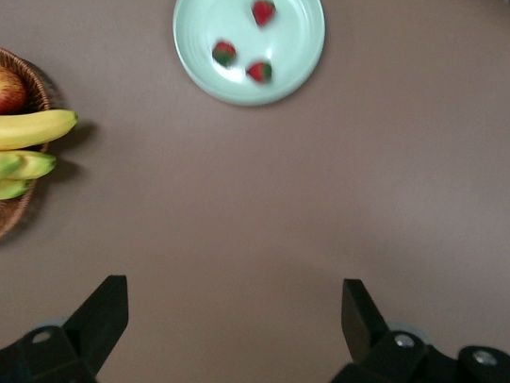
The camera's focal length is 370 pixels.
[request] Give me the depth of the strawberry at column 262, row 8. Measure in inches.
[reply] 18.6
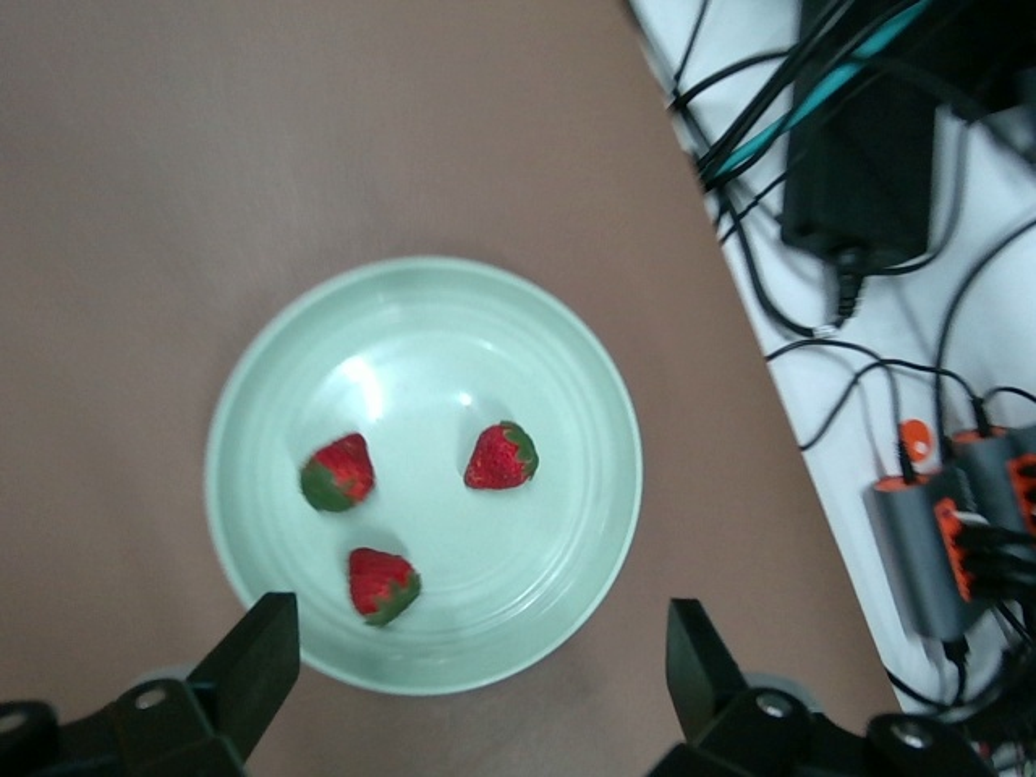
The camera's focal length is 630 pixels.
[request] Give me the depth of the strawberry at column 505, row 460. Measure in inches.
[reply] 11.5
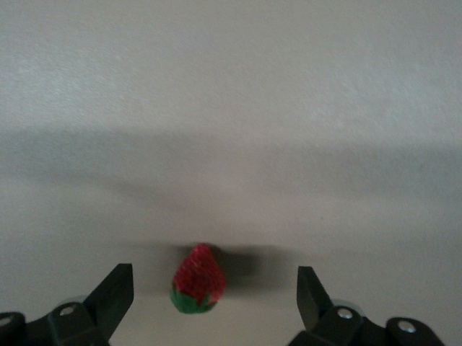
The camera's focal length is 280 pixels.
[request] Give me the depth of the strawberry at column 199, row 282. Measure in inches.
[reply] 6.2
